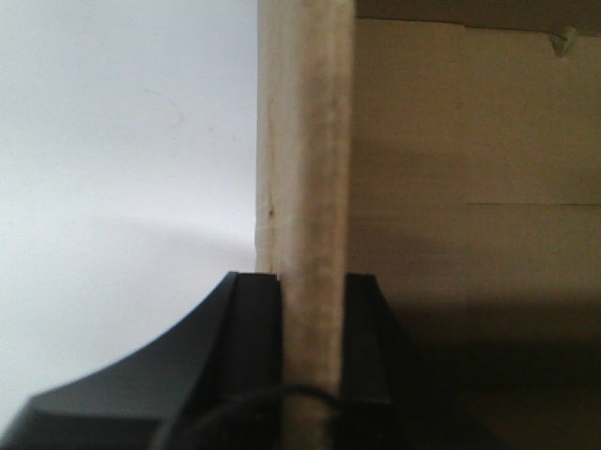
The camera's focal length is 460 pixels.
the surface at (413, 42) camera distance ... 335 mm.
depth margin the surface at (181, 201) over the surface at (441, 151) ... 52 mm.
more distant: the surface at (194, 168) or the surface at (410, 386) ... The surface at (194, 168).
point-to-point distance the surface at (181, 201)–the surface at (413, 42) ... 217 mm.
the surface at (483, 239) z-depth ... 317 mm.
